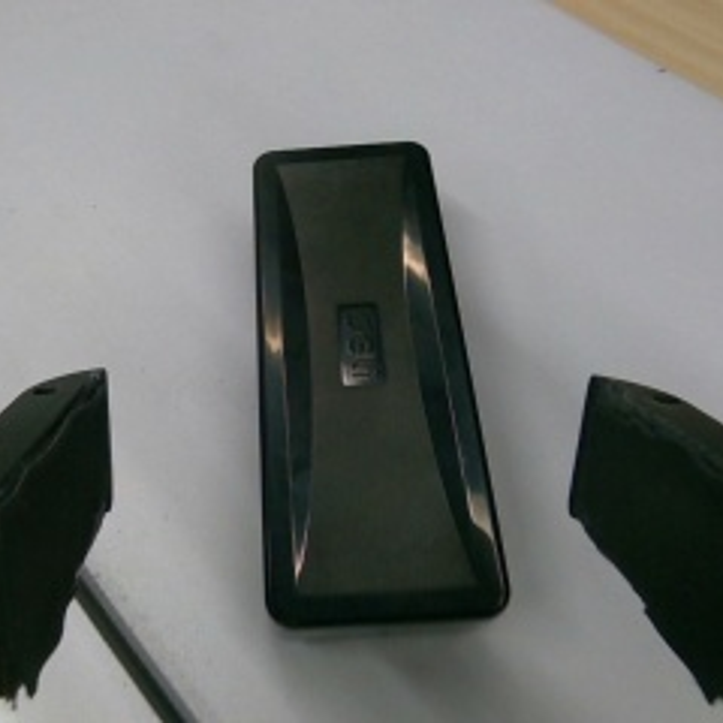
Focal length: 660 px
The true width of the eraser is 4.8 cm.
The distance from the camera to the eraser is 14.8 cm.
